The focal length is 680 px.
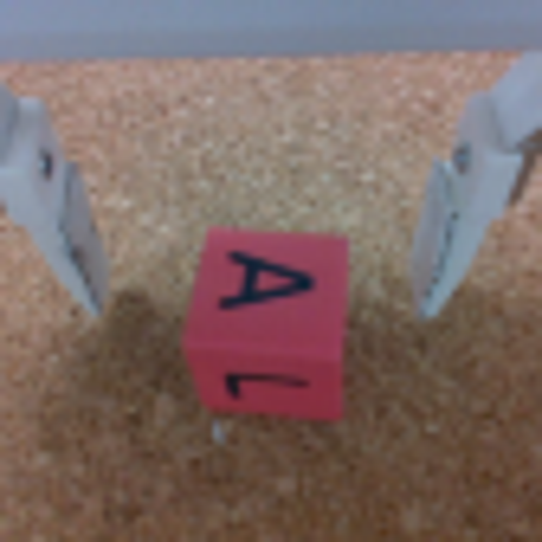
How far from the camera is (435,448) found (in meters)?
0.17

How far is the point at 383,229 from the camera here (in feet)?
0.69

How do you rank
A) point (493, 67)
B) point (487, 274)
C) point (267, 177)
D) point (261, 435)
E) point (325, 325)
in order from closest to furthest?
1. point (325, 325)
2. point (261, 435)
3. point (487, 274)
4. point (267, 177)
5. point (493, 67)

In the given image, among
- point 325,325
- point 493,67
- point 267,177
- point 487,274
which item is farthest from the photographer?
point 493,67

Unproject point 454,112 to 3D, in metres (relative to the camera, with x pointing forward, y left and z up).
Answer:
(0.244, -0.063, 0.057)

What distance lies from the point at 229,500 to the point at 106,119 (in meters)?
0.15

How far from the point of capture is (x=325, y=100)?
9.90 inches

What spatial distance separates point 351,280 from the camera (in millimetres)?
200

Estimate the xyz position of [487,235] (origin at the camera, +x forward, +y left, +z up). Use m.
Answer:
(0.208, -0.064, 0.011)

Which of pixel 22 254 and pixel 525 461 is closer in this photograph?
pixel 525 461

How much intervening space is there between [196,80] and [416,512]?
17.8cm

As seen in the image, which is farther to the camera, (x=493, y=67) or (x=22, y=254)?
(x=493, y=67)

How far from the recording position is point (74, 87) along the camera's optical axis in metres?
0.26

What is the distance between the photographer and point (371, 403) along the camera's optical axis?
175 millimetres

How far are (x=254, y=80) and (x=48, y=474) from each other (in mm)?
161

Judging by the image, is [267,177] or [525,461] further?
[267,177]

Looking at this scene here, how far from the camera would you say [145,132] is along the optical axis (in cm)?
24.4

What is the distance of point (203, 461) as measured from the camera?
0.17m

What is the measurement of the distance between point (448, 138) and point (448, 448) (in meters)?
0.11

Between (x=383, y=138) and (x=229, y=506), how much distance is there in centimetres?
13.6

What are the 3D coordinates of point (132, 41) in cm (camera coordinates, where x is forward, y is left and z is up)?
(7.7, 1.6, 2.6)

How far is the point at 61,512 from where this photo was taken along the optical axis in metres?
0.16

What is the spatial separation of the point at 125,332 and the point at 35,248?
46 mm
